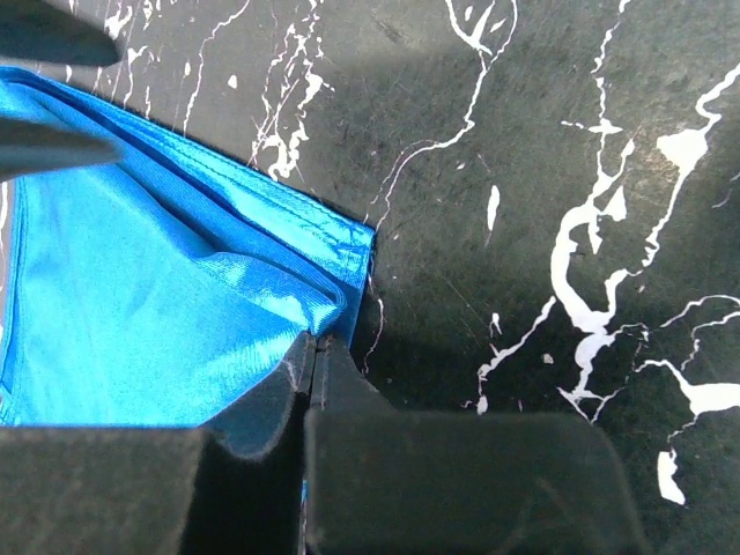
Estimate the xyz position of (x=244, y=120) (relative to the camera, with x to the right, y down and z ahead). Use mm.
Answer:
(-43, -53, 168)

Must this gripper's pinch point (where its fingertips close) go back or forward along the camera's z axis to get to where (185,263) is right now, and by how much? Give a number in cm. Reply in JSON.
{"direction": "forward", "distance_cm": 4.1}

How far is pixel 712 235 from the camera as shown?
0.10 meters

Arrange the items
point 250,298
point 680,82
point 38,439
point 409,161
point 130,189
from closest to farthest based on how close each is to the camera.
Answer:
point 38,439 → point 680,82 → point 409,161 → point 250,298 → point 130,189

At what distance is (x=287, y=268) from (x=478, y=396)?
7.1 centimetres

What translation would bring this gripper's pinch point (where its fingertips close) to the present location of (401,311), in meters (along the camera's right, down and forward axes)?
(0.024, -0.010, -0.008)

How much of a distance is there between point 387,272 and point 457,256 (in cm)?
2.2

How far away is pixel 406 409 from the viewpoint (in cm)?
14.4

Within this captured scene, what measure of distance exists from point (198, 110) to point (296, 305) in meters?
0.09

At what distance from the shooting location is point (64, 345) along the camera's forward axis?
0.896 feet

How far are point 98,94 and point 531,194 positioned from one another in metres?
0.20

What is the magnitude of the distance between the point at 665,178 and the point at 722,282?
0.02 m

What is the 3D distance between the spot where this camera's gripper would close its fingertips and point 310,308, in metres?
0.01

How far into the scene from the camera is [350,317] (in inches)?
5.91

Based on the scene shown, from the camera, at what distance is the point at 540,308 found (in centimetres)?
11.8

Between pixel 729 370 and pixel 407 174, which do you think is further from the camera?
pixel 407 174

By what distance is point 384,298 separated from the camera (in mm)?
144

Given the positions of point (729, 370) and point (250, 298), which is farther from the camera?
point (250, 298)

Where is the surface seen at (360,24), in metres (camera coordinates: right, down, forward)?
(-0.003, -0.069, 0.137)

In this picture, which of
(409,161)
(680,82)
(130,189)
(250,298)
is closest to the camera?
(680,82)

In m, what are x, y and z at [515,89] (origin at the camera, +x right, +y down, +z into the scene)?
(0.033, -0.043, 0.116)

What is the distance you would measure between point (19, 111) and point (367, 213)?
20.8 cm

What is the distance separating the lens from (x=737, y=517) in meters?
0.10

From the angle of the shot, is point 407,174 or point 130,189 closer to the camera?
point 407,174

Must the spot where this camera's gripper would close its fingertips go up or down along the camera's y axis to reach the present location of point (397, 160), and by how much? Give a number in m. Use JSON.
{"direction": "up", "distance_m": 0.051}

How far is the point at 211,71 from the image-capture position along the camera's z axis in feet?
0.57

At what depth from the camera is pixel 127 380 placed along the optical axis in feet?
0.77
